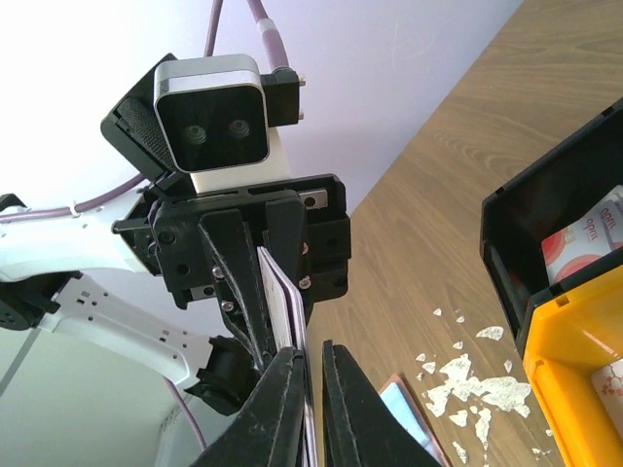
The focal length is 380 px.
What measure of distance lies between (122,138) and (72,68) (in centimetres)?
50.2

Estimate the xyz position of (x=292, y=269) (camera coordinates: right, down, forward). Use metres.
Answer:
(-0.008, 0.014, 0.155)

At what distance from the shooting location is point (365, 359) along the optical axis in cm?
47.5

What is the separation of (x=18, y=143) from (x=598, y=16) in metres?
0.88

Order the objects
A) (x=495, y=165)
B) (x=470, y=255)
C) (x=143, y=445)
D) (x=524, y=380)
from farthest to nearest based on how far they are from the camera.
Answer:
(x=143, y=445), (x=495, y=165), (x=470, y=255), (x=524, y=380)

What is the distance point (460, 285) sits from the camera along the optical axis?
0.41 metres

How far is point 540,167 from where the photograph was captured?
29.7 cm

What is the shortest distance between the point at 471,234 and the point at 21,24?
2.370ft

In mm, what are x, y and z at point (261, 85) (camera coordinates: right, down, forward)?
(-21, -61, 155)

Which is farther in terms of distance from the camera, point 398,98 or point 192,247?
point 398,98

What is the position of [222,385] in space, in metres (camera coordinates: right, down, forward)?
(-0.118, 0.197, 0.496)

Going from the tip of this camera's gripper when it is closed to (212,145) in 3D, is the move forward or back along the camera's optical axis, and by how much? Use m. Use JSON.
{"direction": "forward", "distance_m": 0.066}

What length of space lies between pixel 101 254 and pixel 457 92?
58.7 centimetres

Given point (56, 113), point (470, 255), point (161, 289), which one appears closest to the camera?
point (470, 255)

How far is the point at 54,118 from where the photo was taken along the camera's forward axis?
64.0cm

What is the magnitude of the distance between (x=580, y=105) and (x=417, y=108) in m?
0.34

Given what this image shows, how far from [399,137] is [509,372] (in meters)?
0.51

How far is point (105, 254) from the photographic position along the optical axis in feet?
1.08

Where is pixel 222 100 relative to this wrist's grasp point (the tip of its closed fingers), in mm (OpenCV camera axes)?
(-36, -85, 52)

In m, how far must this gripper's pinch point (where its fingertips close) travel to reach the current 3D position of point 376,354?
0.39

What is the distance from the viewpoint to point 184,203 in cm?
18.8

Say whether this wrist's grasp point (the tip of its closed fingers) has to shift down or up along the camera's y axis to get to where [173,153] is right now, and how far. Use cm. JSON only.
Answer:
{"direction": "up", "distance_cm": 6.8}

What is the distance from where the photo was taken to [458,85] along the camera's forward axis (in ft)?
2.13

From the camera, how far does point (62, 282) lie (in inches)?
17.16

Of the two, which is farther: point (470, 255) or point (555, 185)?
point (470, 255)

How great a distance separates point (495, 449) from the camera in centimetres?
29.1

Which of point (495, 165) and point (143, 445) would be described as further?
point (143, 445)
